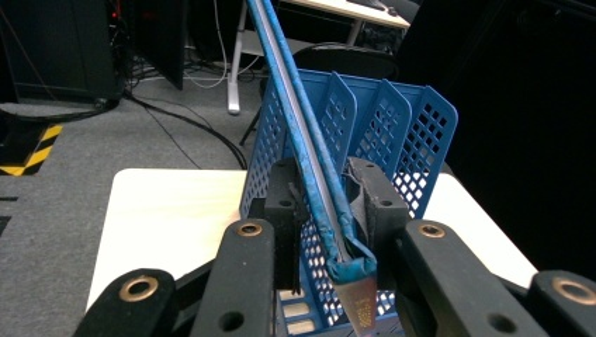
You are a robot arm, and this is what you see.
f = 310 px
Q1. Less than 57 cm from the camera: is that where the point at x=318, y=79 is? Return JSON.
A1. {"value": true}

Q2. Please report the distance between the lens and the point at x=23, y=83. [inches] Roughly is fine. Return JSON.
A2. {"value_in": 56}

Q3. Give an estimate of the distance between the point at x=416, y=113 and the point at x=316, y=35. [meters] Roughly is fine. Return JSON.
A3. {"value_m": 1.86}

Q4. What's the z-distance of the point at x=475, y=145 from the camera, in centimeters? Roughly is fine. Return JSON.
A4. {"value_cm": 154}

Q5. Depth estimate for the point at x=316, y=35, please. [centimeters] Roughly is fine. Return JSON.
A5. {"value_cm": 214}

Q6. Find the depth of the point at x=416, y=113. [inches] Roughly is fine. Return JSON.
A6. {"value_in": 19}

